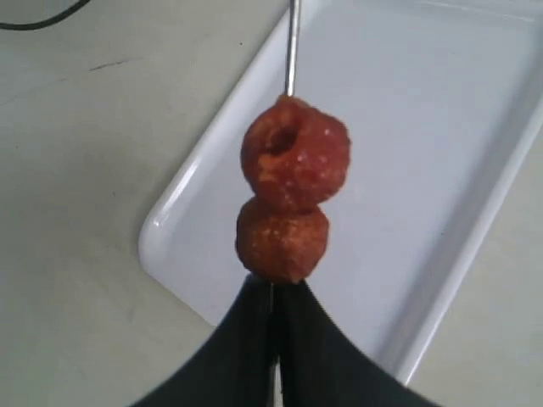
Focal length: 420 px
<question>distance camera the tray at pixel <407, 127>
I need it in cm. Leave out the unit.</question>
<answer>25.9</answer>
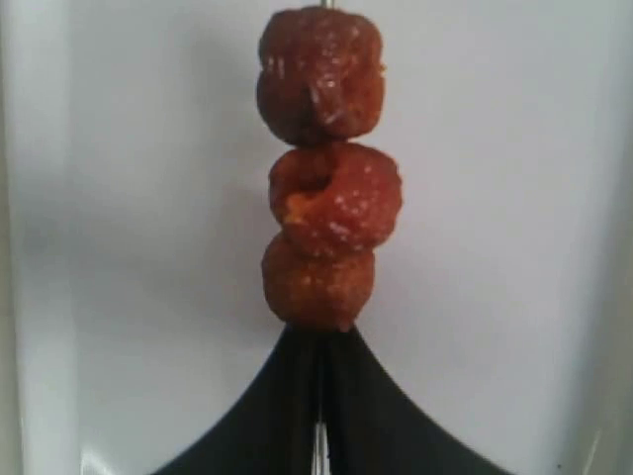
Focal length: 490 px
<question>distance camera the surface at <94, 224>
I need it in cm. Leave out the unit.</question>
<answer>16.4</answer>
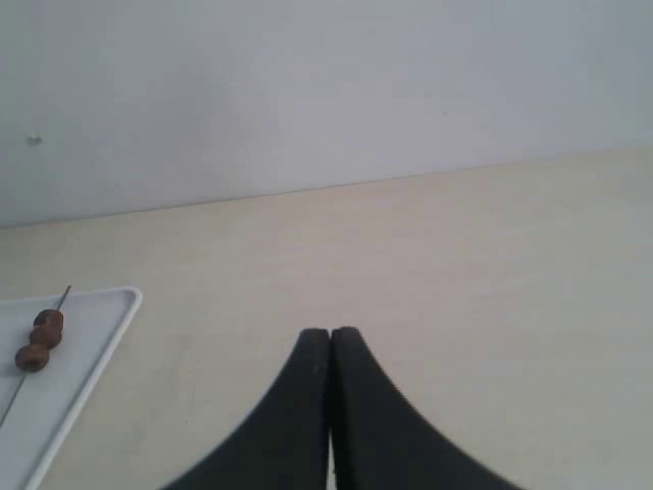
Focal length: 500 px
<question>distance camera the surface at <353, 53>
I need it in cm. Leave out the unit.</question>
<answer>59.5</answer>
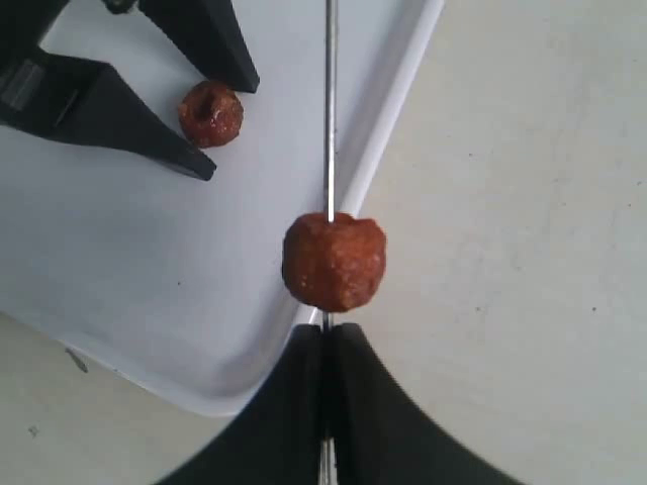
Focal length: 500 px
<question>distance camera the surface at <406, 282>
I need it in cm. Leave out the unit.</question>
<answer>18.1</answer>
